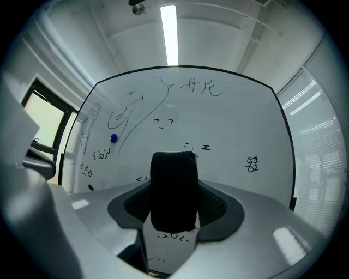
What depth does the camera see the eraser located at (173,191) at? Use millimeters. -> 83 millimeters
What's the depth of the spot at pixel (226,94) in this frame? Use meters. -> 0.257 meters
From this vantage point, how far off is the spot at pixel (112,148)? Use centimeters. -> 23.5 centimeters
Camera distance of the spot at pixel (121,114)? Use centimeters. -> 27.3 centimeters
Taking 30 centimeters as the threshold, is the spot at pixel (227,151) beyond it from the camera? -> No
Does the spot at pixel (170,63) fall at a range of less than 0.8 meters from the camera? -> No
